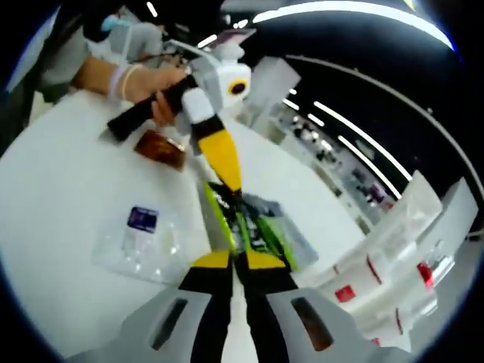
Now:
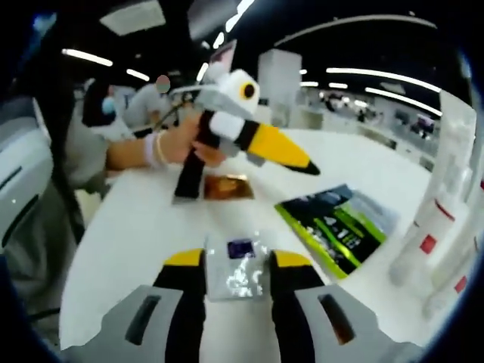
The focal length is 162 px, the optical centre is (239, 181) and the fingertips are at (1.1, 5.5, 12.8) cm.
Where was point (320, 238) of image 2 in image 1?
[235, 233]
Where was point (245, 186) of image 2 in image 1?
[179, 157]
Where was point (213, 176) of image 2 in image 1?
[155, 133]
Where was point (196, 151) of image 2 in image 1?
[154, 102]
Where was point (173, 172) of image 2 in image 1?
[122, 109]
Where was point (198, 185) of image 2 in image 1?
[131, 131]
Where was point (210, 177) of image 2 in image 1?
[152, 133]
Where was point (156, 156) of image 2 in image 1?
[117, 88]
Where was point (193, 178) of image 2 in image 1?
[132, 123]
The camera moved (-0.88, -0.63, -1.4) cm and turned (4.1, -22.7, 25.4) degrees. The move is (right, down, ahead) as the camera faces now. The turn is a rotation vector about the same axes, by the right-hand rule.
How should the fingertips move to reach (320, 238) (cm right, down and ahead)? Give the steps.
Match in image 1: (235, 233)
Lens distortion: too large to triangulate
Depth by eye ≈ 13.5 cm
Right of the camera ≈ 7.8 cm
Down from the camera ≈ 5.5 cm
From the fingertips = (right, down, depth) - fingertips = (7.8, 5.5, 13.5) - (1.1, 5.5, 12.8) = (6.7, 0.0, 0.7) cm
Would the fingertips close on that exact spot? no
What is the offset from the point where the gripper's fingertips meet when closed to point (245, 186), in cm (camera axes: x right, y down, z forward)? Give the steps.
Match in image 1: (179, 157)
Lens distortion: small
Corrected for the turn = (179, 157) rotated by (-4.1, 22.7, -25.4) degrees = (242, 182)
Shift in y = 182 - 186 = -4 px, too small to triangulate
Depth by eye ≈ 22.2 cm
Right of the camera = (x - centre x) · depth / focal length = (245 - 239) · 22.2 / 162 = 0.8 cm
Down from the camera = (y - centre y) · depth / focal length = (186 - 181) · 22.2 / 162 = 0.7 cm
From the fingertips = (right, down, depth) - fingertips = (0.8, 0.7, 22.2) - (1.1, 5.5, 12.8) = (-0.3, -4.8, 9.4) cm
Would the fingertips close on that exact spot? no
